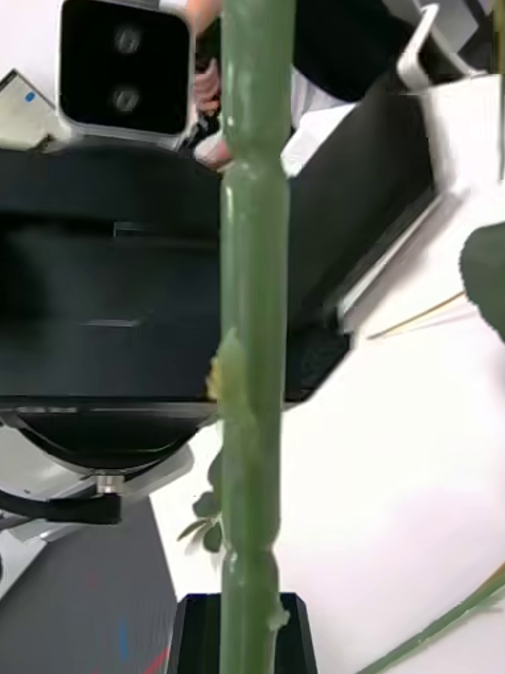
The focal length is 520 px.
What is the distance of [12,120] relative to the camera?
6.305 ft

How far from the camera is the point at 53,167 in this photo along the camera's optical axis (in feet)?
0.453

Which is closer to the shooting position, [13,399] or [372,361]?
[13,399]

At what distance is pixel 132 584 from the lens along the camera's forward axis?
1.969 metres

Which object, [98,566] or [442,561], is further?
[98,566]

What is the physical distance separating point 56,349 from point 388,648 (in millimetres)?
337

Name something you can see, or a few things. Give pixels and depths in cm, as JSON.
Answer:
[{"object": "stem", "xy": [253, 362], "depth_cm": 7.7}]

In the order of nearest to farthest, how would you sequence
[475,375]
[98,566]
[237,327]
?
[237,327] < [475,375] < [98,566]

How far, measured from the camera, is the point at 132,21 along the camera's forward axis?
0.170 meters

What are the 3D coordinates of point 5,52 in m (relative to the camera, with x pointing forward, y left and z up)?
(1.961, 0.943, 1.091)

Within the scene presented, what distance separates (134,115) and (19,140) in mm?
2049

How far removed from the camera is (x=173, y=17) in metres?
0.174

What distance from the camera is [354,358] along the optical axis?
0.558 m

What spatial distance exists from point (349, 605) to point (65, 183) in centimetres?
37.1

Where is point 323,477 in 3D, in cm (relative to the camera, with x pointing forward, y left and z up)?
(48.9, -6.6, -13.3)

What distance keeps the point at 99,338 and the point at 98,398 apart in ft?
0.048

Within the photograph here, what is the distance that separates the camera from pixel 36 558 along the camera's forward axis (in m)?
2.730

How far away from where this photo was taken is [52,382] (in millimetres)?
121
